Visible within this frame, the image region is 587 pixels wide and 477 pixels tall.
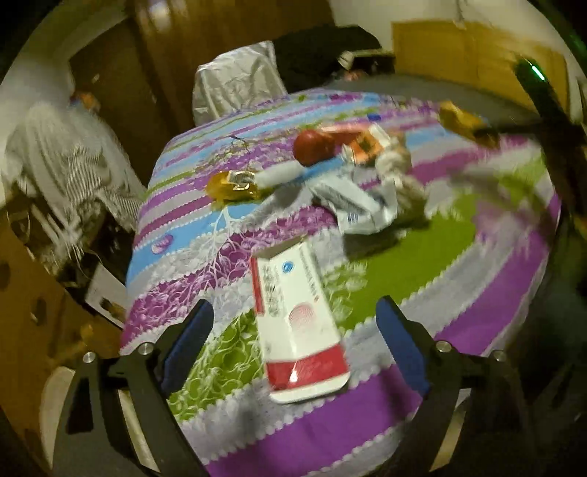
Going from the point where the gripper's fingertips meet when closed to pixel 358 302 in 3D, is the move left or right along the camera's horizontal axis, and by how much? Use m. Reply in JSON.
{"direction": "right", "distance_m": 0.051}

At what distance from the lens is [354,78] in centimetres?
133.0

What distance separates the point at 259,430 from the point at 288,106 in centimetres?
104.1

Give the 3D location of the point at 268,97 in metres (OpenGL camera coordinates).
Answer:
(-0.204, 1.071, -1.407)

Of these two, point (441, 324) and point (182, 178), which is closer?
point (441, 324)

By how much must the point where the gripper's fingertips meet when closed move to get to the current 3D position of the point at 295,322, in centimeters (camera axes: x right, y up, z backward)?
(0.0, -2.9, -4.0)

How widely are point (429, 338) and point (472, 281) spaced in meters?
0.129

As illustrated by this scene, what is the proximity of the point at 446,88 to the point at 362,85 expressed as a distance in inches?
18.93

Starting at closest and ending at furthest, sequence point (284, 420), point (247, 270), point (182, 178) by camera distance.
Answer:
point (284, 420), point (247, 270), point (182, 178)

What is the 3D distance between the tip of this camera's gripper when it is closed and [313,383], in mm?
63

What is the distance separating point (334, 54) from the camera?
1303mm

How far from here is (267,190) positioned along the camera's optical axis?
31.7cm

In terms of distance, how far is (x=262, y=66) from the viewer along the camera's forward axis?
50.16 inches

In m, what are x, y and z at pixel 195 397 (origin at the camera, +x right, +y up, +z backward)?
(-0.078, -0.121, -0.131)

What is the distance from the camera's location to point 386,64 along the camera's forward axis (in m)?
1.316

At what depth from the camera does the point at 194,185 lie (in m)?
0.437

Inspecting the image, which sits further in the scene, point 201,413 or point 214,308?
point 214,308

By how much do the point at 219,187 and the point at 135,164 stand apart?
7.946ft

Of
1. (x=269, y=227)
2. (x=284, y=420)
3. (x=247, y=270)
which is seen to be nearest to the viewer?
(x=284, y=420)

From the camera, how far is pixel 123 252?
947 mm

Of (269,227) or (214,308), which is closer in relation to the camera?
(214,308)

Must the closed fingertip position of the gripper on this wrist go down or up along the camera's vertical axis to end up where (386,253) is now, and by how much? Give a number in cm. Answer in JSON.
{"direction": "up", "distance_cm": 2.4}

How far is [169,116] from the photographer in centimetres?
188.3

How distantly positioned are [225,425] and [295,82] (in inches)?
77.21

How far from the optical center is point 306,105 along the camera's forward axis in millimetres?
785

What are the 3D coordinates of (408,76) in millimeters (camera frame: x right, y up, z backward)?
(806, 1185, -1128)

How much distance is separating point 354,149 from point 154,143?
2.504 metres
